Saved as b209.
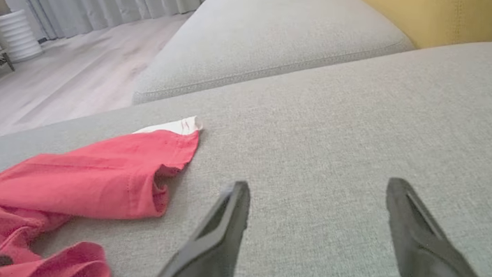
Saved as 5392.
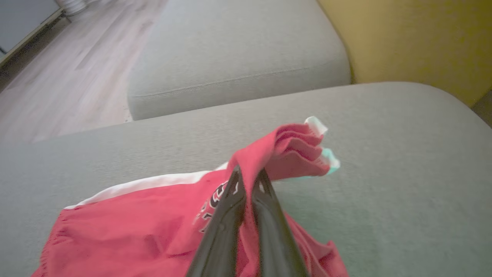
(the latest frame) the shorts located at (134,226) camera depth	17 centimeters
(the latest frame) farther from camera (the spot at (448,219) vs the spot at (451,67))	The spot at (451,67)
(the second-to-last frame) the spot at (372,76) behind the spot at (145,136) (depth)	6 centimeters
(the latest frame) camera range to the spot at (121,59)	131 centimeters
